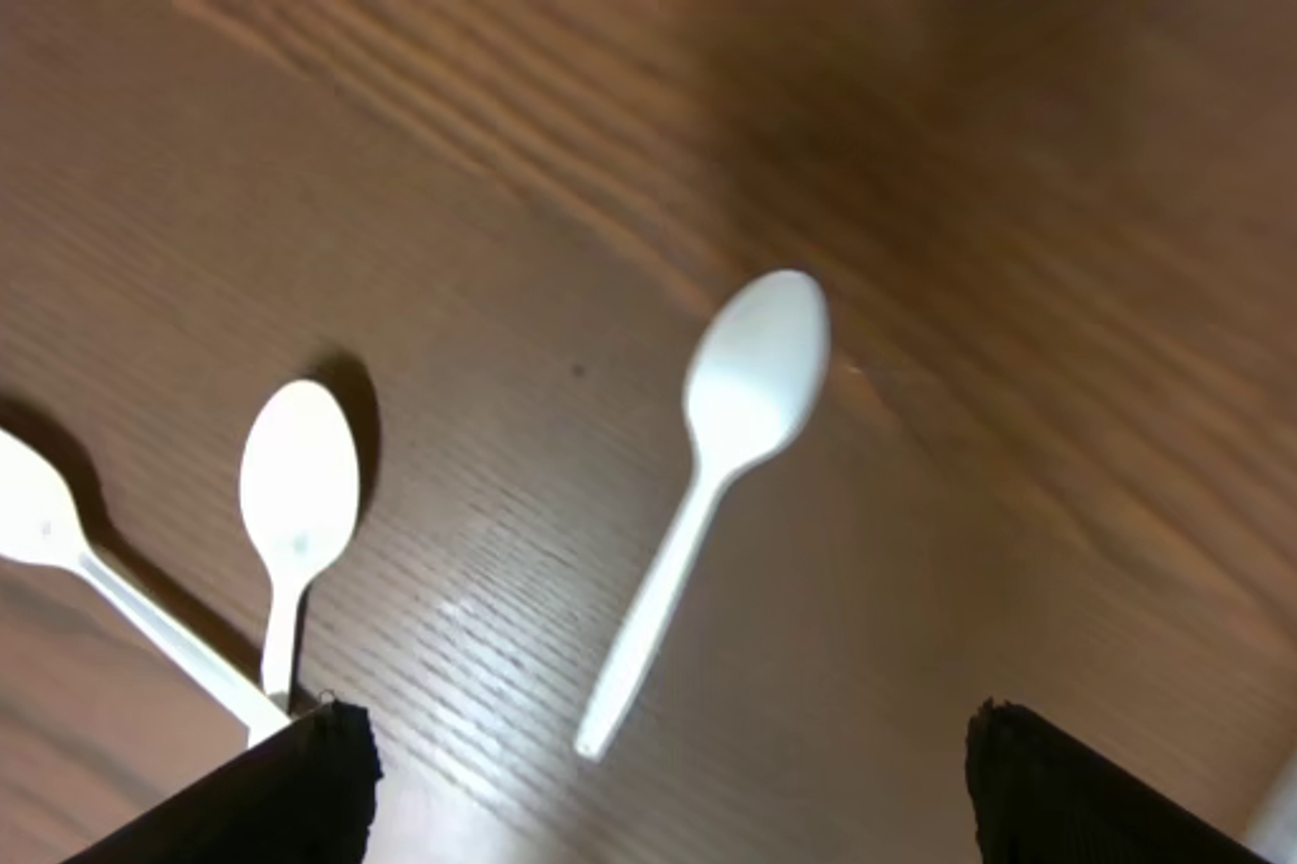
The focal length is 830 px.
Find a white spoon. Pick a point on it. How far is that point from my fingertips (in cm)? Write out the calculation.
Where the fingertips would meet: pixel (656, 749), depth ≈ 9.5 cm
White spoon: pixel (300, 467), depth ≈ 25.3 cm
Ahead = object depth - fingertip depth = 25.3 - 9.5 = 15.8 cm
Right of the fingertips ≈ -11.1 cm
Down from the fingertips ≈ -3.1 cm
Straight-line distance = sqrt(ahead^2 + right^2 + down^2) = sqrt(15.8^2 + (-11.1)^2 + (-3.1)^2) = 19.6 cm
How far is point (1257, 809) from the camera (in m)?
0.273
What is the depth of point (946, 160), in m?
0.249
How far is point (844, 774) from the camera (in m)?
0.274
